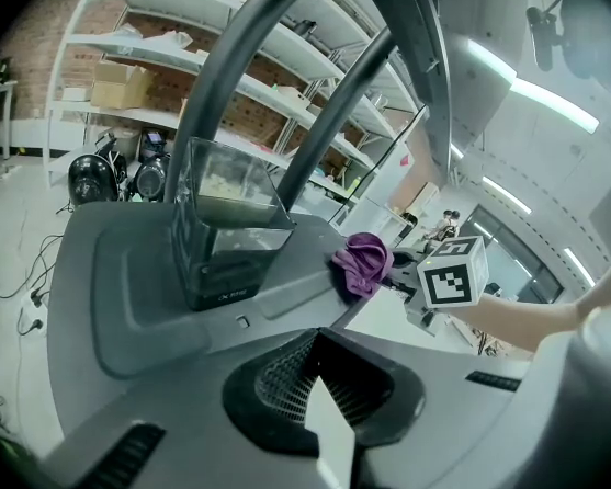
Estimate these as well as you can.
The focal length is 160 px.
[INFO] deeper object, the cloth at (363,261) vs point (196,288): The cloth at (363,261)
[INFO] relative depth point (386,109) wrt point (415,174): -129 cm
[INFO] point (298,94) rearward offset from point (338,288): 85 cm
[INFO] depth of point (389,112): 165 cm
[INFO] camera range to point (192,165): 10 cm
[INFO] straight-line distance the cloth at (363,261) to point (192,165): 25 cm
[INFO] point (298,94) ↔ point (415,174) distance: 304 cm
